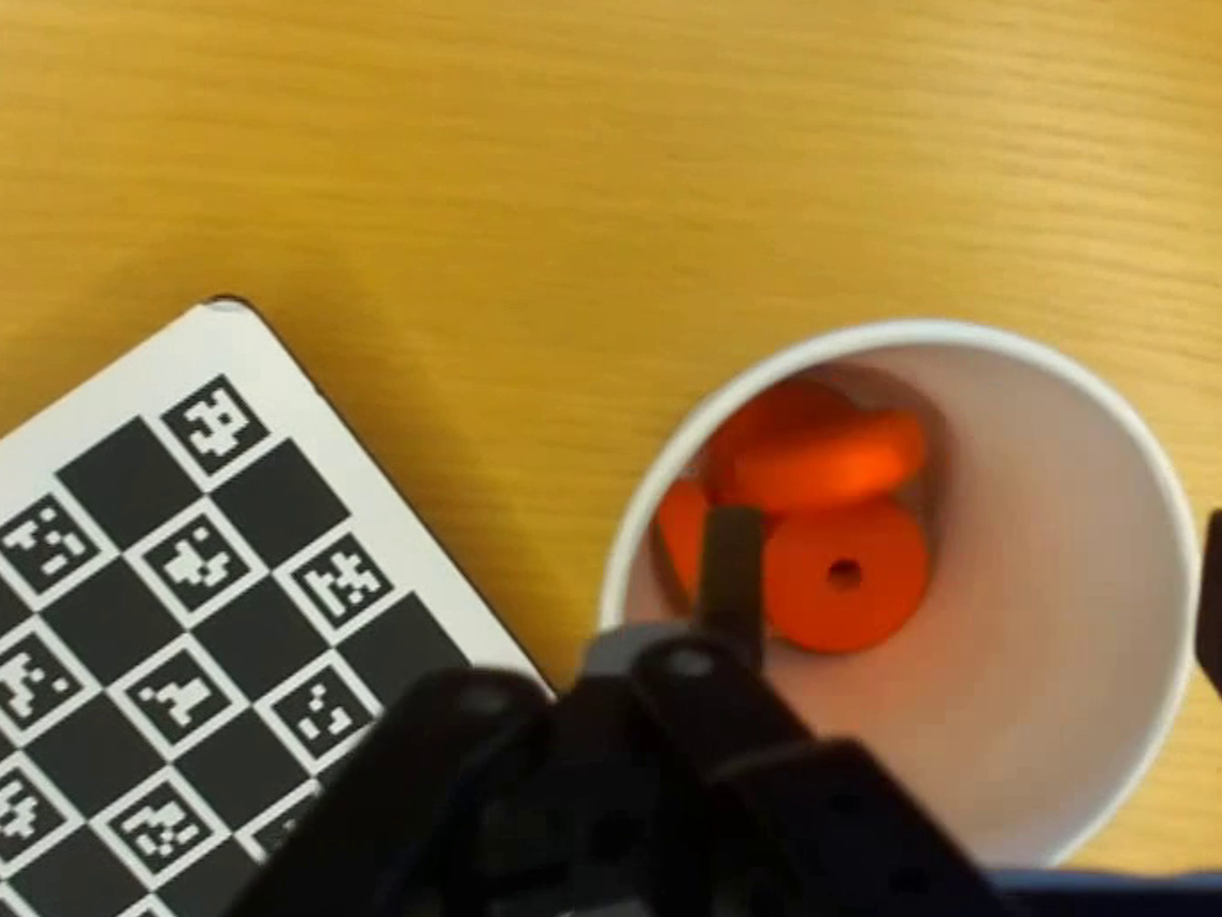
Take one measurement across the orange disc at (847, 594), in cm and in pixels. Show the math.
Real size ~ 3.0 cm
Endpoints: (834, 511), (857, 650)
Apparent size = sqrt((857 - 834)**2 + (650 - 511)**2) = 141 px
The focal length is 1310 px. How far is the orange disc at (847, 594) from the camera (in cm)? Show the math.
Distance from the camera = focal length * real size / apparent size = 1310 * 3.0 / 141 = 27.9 cm
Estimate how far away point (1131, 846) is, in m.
0.314
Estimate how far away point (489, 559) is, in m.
0.287
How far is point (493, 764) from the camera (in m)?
0.107
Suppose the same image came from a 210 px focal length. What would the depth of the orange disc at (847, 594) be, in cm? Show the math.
Distance from the camera = focal length * real size / apparent size = 210 * 3.0 / 141 = 4.5 cm
